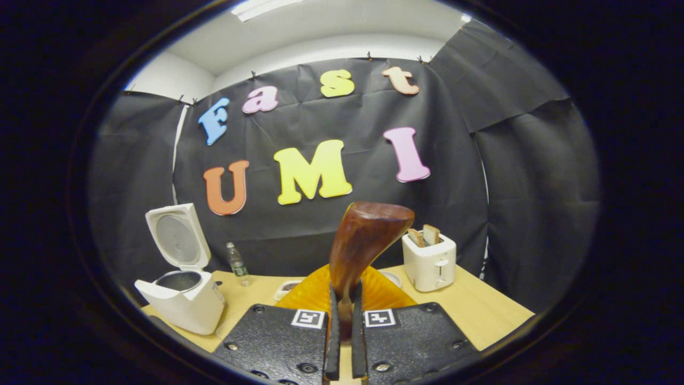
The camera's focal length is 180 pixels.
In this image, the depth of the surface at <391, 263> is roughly 75.4 centimetres.
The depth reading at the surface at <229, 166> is 75.8 centimetres.
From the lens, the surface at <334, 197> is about 78.5 centimetres away.
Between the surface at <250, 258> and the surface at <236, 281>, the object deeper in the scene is the surface at <250, 258>.
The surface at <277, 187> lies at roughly 79.5 centimetres from the camera.
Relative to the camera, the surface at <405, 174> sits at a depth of 74.9 centimetres.
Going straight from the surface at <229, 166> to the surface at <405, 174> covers 90.9 centimetres.
